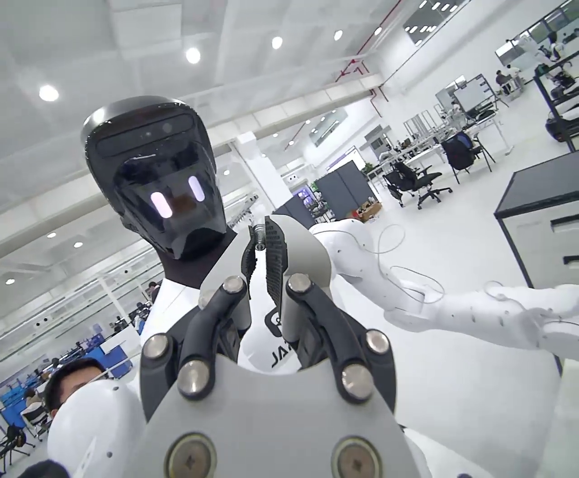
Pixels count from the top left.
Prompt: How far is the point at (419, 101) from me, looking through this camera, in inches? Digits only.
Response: 196.9

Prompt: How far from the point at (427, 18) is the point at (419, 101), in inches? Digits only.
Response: 65.8

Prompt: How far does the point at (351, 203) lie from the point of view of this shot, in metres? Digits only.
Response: 3.786

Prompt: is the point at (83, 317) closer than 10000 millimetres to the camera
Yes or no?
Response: yes

